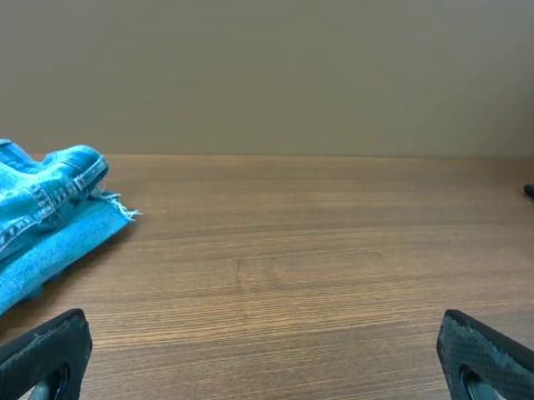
the cloth at (13,215) lateral displacement (inches; count right as positive) = -9
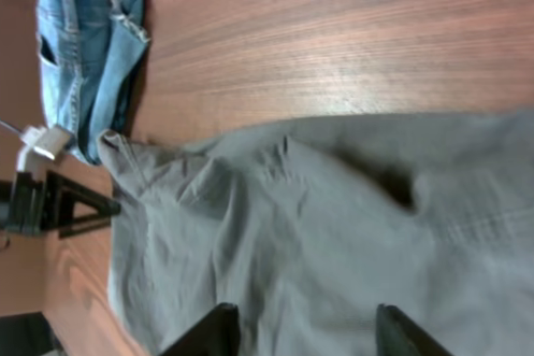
the grey cloth at (468,218) lateral displacement (inches; use signs: + is right) = 3
